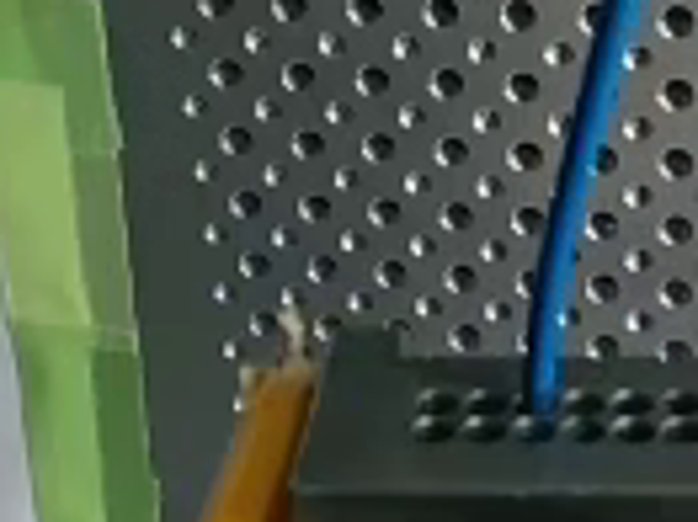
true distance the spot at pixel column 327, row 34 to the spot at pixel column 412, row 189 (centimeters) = 4.9
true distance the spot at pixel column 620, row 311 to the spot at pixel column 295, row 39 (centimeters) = 11.5
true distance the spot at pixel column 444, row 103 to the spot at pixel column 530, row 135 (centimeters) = 2.4
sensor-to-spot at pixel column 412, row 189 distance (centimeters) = 43.7
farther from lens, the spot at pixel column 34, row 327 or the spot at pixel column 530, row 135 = spot at pixel column 34, row 327
